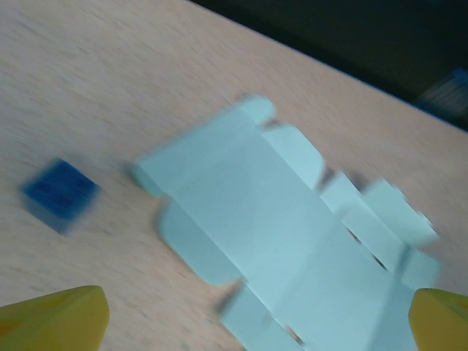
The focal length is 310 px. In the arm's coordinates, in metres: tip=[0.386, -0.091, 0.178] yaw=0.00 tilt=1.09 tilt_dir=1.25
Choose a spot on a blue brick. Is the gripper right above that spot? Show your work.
Blue brick: pixel (58, 196)
Spot straight below the gripper: (138, 337)
Offset right in the picture ≈ -0.073 m
Offset up in the picture ≈ 0.076 m
Picture right, in the arm's axes = (cos(yaw), sin(yaw)) = (cos(0.00), sin(0.00)) = (1.000, 0.000)
Picture up, in the arm's axes = (-sin(yaw), cos(yaw)) = (0.000, 1.000)
Move = offset right × picture right + offset up × picture up = -0.073 × (1.000, 0.000) + 0.076 × (0.000, 1.000) = (-0.073, 0.076) m
Target = tip + move = (0.386, -0.091) + (-0.073, 0.076) = (0.313, -0.015) m
Distance to move = √((-0.073)² + 0.076²) = 0.105 m
Lined up (within 0.02 m)? 0.105 ≥ 0.02, so no
